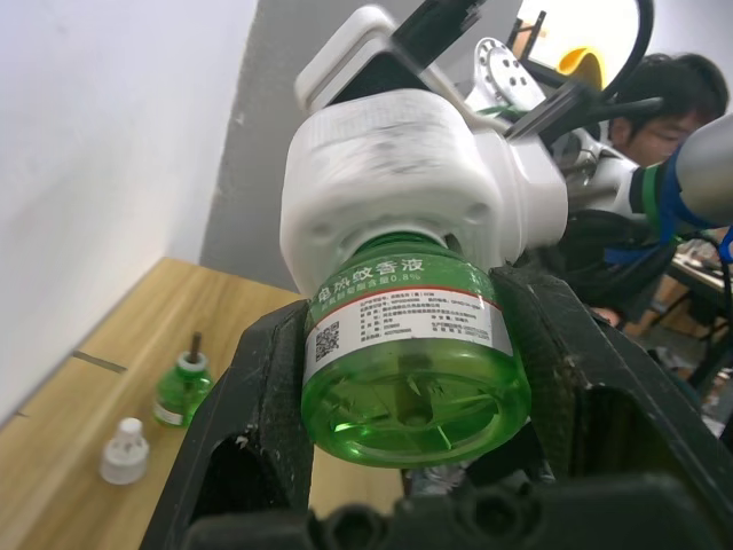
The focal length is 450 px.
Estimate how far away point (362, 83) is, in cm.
14.0
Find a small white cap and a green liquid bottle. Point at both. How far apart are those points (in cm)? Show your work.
Small white cap: pixel (121, 450), depth: about 27.2 cm
Green liquid bottle: pixel (406, 354), depth: about 7.2 cm
Gap across the image: about 18.5 cm
Depth gap = 27.2 - 7.2 = 20.0 cm
Total distance = sqrt(gap across the image^2 + depth gap^2) = sqrt(18.5^2 + 20.0^2) = 27.2 cm
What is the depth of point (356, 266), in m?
0.085
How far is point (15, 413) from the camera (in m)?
0.295
